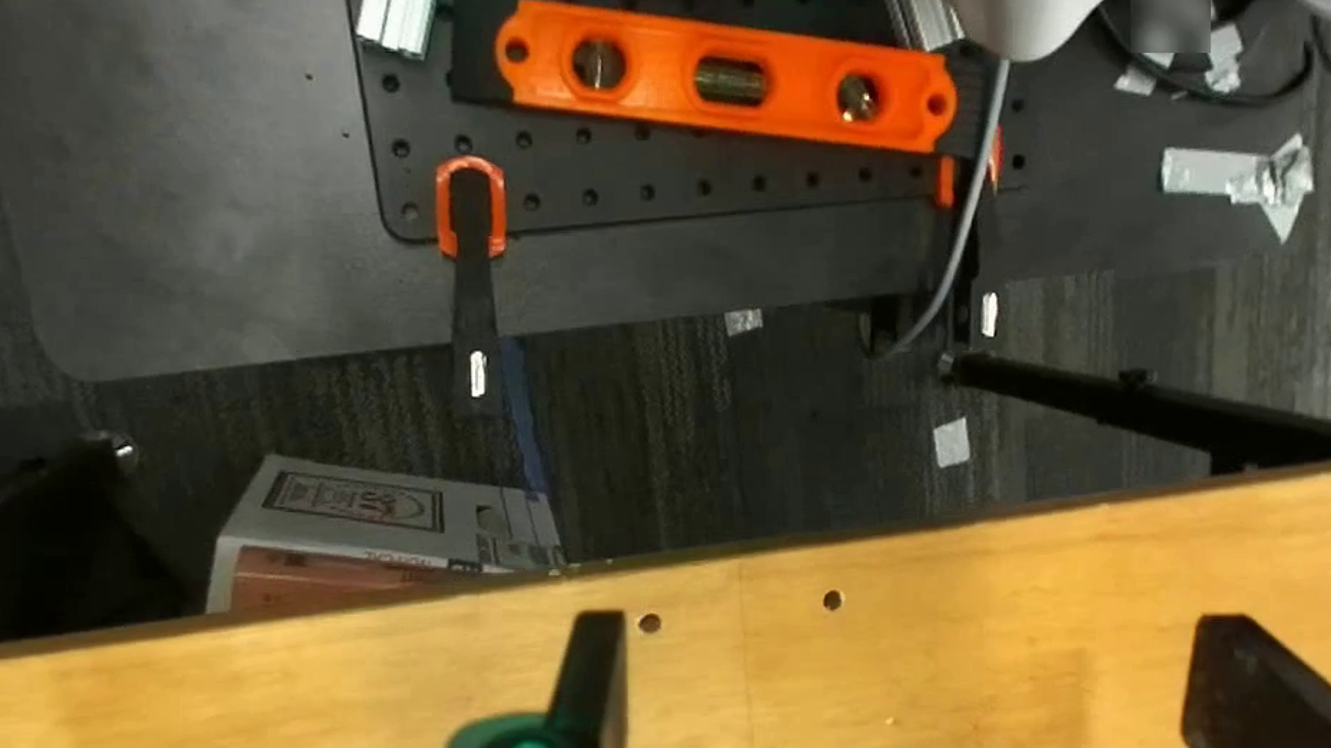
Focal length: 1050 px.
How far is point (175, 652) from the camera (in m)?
0.400
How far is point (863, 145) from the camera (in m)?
0.479
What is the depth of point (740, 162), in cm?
47.1
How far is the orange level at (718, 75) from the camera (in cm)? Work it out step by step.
Actual size ≈ 21.9 cm
Endpoints: (454, 45), (956, 103)
Size in pixels = √((956 - 454)² + (103 - 45)²) = 505 px
Distance = focal length · actual size / size in pixels = 1050 · 21.9 / 505 = 45.5 cm
